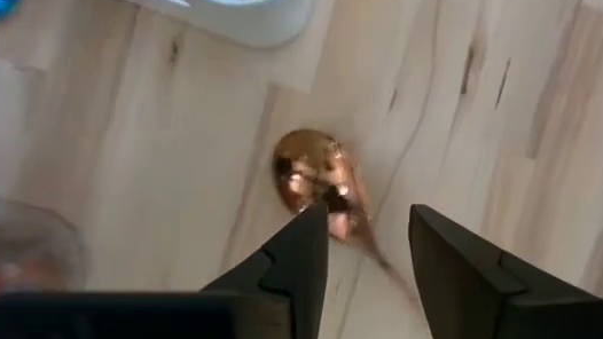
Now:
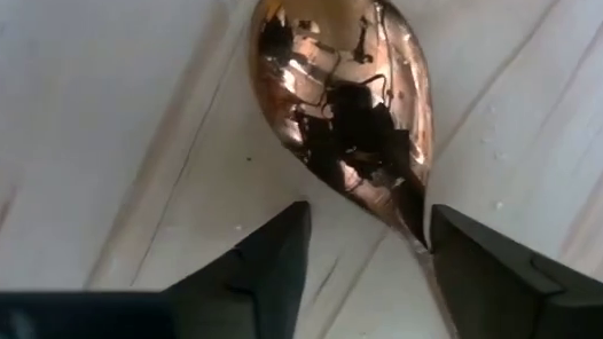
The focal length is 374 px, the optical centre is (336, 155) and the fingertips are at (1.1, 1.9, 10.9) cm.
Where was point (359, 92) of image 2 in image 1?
[331, 185]
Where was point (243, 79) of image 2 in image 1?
[270, 187]
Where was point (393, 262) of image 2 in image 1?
[373, 278]
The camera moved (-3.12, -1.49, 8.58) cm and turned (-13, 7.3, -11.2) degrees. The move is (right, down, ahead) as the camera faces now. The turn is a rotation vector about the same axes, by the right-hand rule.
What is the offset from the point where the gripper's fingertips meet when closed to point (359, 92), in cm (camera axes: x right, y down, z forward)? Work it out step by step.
Same point in image 1: (331, 185)
Lens distortion: small
Corrected for the turn = (331, 185) rotated by (13, -7.3, 11.2) degrees = (285, 94)
Parallax in x = 285 − 359 = -74 px
Pixels from centre = 285 − 336 = -51 px
Depth = (focal length × move right − pixels from centre × move ahead) ÷ parallax = (374 × (-3.12) − (-51) × 8.58) ÷ (-74) = (-1166.88 − (-437.58)) ÷ (-74) = -729.3 ÷ (-74) = 9.9 cm
Right of the camera = (x − centre x) × depth ÷ focal length = (359 − 336) × 9.9 ÷ 374 = 0.6 cm
Down from the camera = (y − centre y) × depth ÷ focal length = (92 − 155) × 9.9 ÷ 374 = -1.7 cm
Offset = (right, down, depth) − fingertips = (0.6, -1.7, 9.9) − (1.1, 1.9, 10.9) = (-0.5, -3.6, -1.0) cm
Between the fingers? no
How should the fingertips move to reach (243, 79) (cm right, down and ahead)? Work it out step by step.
Same point in image 1: (270, 187)
Lens distortion: small, but the shift is too small to rely on once the turn is undone
Estimated depth ≈ 9.1 cm
Right of the camera = (x − centre x) × depth ÷ focal length = (243 − 336) × 9.1 ÷ 374 = -2.3 cm
Down from the camera = (y − centre y) × depth ÷ focal length = (79 − 155) × 9.1 ÷ 374 = -1.8 cm
Offset = (right, down, depth) − fingertips = (-2.3, -1.8, 9.1) − (1.1, 1.9, 10.9) = (-3.4, -3.7, -1.8) cm
Between the fingers? no
